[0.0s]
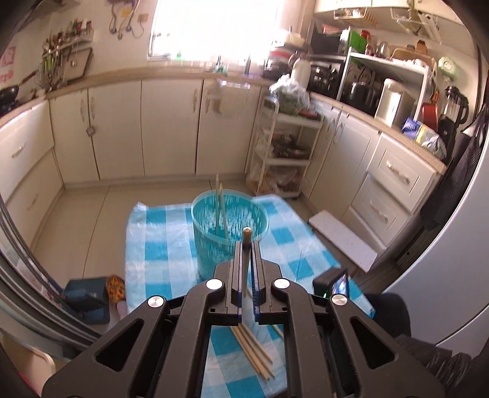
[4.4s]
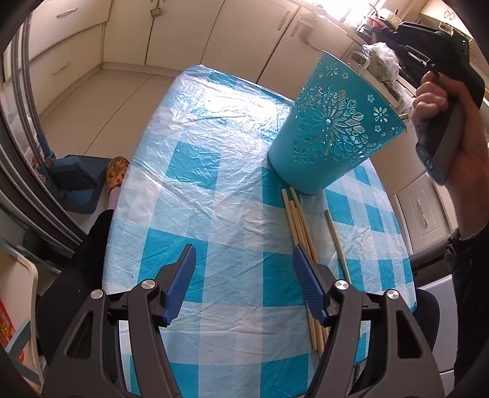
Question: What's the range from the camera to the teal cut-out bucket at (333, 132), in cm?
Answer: 16.3 centimeters

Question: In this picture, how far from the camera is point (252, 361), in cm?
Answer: 11.9 centimeters

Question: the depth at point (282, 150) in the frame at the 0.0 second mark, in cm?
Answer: 111.7 centimeters

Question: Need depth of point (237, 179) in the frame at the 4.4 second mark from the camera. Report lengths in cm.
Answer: 21.7 centimeters

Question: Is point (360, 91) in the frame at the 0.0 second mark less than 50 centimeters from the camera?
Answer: no

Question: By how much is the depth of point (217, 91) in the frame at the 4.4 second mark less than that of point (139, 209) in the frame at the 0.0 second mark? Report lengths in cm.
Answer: 17.9 centimeters

